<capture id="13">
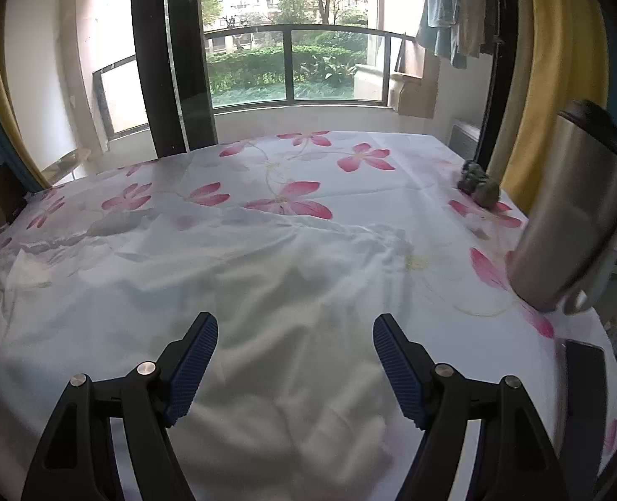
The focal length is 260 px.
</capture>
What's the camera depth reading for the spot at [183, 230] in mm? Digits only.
251
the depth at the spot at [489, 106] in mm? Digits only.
458
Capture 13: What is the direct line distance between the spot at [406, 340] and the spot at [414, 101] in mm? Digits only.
1965
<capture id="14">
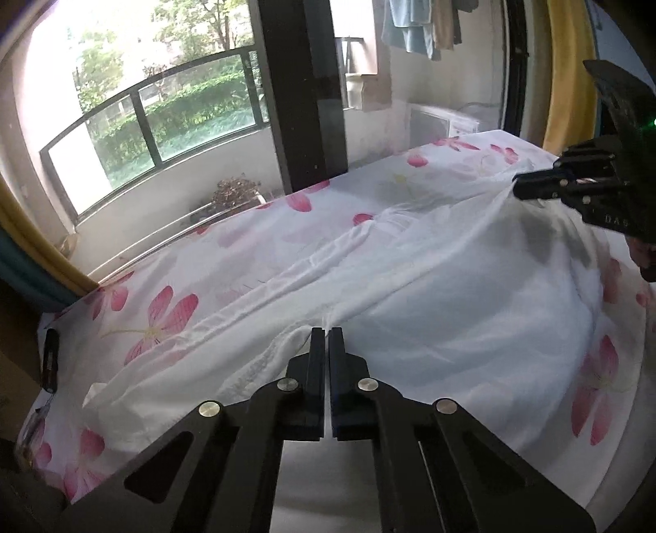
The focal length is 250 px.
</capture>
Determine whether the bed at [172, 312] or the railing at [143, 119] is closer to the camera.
bed
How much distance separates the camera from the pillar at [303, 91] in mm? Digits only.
284
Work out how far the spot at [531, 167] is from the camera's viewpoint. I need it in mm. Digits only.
323
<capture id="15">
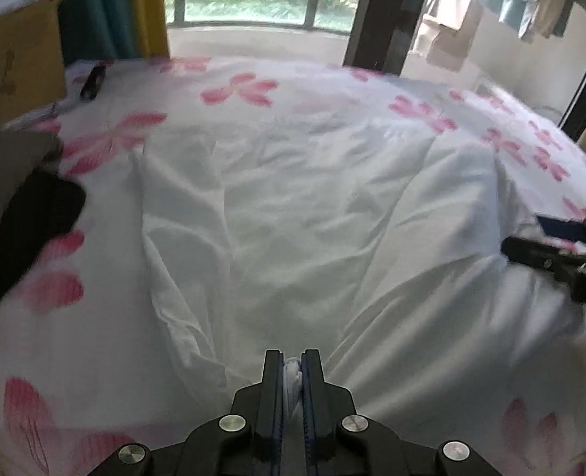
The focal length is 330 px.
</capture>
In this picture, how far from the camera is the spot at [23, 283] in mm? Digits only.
142
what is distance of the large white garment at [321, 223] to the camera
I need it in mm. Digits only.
199
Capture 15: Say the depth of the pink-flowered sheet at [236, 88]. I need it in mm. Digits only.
350
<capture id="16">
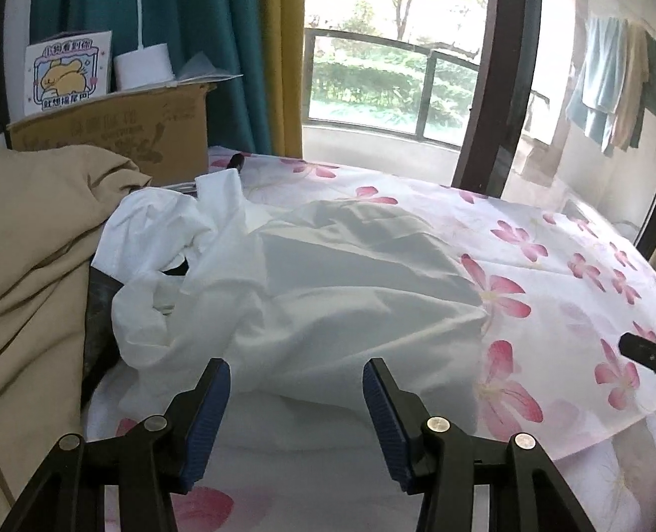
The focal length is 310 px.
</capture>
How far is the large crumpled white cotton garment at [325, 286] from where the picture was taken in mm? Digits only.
170
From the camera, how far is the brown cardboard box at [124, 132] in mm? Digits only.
280
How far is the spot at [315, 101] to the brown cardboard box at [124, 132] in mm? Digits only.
1669
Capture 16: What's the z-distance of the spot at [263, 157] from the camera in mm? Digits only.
461
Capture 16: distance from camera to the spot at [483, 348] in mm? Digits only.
221
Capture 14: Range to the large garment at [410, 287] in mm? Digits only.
171
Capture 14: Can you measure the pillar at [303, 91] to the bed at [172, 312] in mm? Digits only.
313
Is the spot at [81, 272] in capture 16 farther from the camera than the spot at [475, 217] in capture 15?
no
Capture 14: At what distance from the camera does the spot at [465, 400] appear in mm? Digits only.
107
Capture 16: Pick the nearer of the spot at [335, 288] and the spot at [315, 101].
spot at [335, 288]
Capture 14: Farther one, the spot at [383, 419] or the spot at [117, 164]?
spot at [117, 164]
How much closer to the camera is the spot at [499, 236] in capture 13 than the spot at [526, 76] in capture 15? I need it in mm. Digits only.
1456
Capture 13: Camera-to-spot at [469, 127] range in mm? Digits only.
1472
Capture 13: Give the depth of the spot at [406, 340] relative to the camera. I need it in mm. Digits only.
92
